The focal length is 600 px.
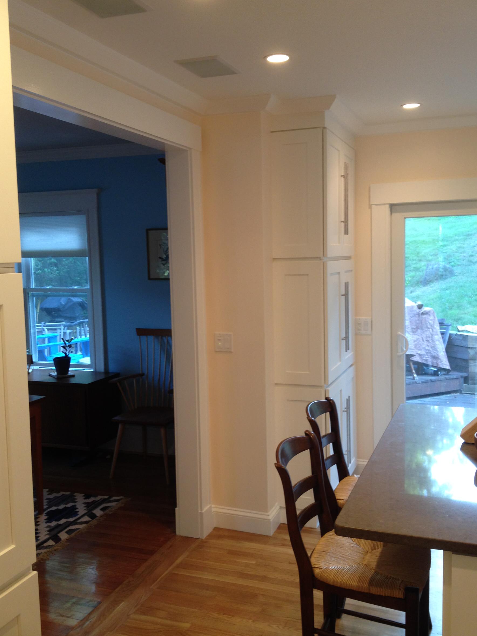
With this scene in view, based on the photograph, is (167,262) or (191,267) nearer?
(191,267)

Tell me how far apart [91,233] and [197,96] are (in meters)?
2.29

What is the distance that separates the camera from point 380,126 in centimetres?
416

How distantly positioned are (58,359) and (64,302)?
616mm

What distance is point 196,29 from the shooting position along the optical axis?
7.38 feet

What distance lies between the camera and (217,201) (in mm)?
3489

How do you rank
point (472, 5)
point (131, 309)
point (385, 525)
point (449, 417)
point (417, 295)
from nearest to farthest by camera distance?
1. point (385, 525)
2. point (472, 5)
3. point (449, 417)
4. point (417, 295)
5. point (131, 309)

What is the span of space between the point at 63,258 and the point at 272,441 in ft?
9.28

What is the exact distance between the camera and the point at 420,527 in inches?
61.8

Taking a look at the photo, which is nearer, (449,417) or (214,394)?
(449,417)

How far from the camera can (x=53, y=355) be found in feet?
18.4

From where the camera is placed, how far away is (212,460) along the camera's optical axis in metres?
3.65

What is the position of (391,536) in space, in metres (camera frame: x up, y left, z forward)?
(-0.56, -0.39, 1.54)

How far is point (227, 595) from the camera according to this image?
9.63 feet

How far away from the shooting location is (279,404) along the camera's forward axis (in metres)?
3.68

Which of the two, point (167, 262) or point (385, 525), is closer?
point (385, 525)

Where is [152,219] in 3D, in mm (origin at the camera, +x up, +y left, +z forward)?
(830, 726, 5019)

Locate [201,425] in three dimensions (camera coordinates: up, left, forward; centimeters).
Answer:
(-63, 22, 352)

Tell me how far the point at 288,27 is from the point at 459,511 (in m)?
1.80

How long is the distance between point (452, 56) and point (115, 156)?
10.2ft

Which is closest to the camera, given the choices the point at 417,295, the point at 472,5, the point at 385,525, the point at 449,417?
the point at 385,525

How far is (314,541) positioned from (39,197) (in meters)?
3.75

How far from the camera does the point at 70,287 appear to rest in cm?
540
